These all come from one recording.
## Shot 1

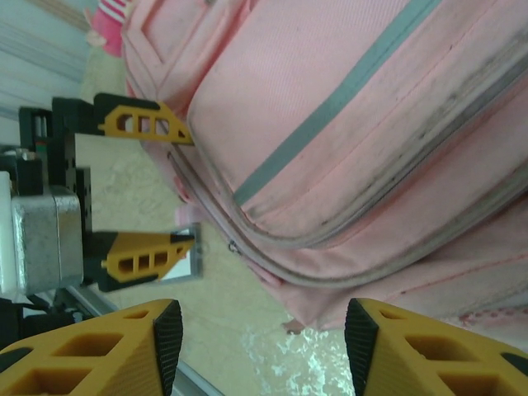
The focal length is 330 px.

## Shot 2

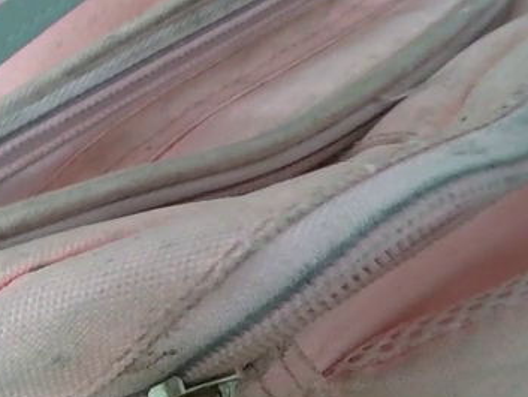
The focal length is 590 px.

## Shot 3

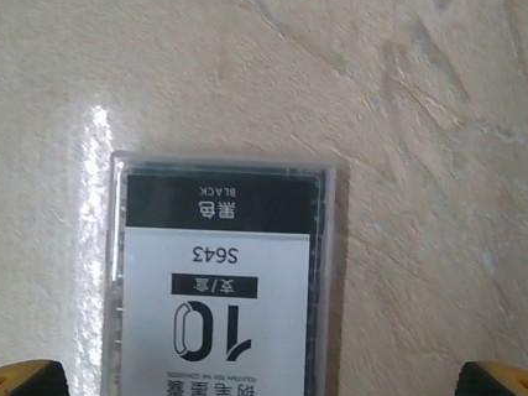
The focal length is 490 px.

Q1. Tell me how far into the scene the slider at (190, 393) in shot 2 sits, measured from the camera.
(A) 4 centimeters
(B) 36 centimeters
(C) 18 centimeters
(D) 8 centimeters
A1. D

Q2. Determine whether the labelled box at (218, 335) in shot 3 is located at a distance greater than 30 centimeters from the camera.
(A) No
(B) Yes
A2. A

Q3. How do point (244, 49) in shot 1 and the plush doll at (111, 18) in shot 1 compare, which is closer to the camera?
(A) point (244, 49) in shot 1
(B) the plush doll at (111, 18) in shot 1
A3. A

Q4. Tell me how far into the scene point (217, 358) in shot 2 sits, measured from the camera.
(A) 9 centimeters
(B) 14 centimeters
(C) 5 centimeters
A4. A

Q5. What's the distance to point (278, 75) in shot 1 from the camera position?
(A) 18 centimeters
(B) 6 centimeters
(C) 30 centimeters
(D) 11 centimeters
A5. A

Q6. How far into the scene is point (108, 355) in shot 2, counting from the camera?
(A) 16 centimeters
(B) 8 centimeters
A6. B

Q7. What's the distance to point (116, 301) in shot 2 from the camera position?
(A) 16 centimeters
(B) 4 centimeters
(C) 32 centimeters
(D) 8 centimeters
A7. D

